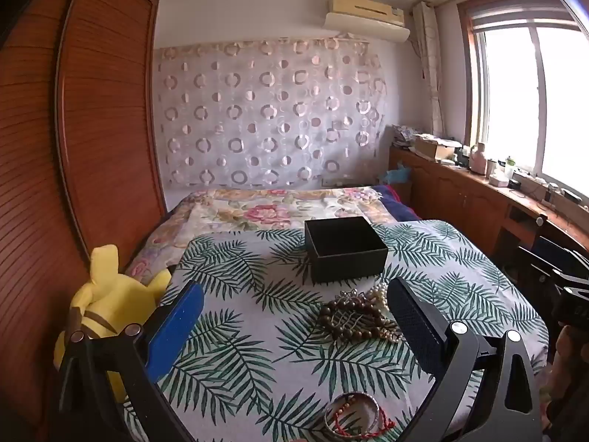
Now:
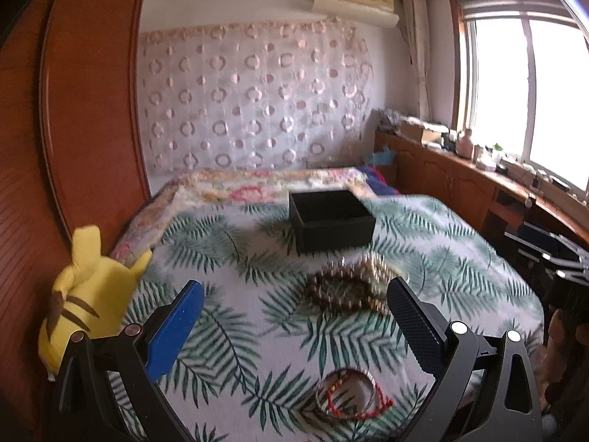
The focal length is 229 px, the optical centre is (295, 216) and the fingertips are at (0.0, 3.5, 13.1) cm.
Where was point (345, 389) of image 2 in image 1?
[351, 412]
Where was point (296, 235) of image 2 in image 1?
[311, 264]
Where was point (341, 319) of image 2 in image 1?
[351, 347]
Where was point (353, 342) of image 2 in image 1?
[362, 369]
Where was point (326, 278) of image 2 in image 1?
[338, 307]
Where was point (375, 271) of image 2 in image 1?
[385, 300]
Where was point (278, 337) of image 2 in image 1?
[292, 363]
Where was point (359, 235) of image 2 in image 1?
[371, 265]
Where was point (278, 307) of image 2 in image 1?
[292, 335]
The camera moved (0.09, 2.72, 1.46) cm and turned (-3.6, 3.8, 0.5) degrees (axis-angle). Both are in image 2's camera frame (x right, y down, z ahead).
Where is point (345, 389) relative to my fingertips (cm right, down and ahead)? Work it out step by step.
In image 1: (351, 412)
Lens distortion: too large to triangulate
Depth by eye ~ 17.8 cm
Right of the camera ~ 5.0 cm
Down from the camera ~ 17.6 cm
Offset = (right, down, depth) - fingertips = (5.0, 17.6, 17.8) - (0.0, 3.5, 13.1) = (5.0, 14.1, 4.7) cm
Would the fingertips close on that exact spot? no
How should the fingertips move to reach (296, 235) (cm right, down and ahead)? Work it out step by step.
In image 1: (311, 264)
Lens distortion: too large to triangulate
Depth by eye ~ 39.9 cm
Right of the camera = (x - centre x) * depth / focal length = (296 - 295) * 39.9 / 229 = 0.2 cm
Down from the camera = (y - centre y) * depth / focal length = (235 - 216) * 39.9 / 229 = 3.3 cm
Offset = (right, down, depth) - fingertips = (0.2, 3.3, 39.9) - (0.0, 3.5, 13.1) = (0.2, -0.2, 26.8) cm
Would the fingertips close on that exact spot? no
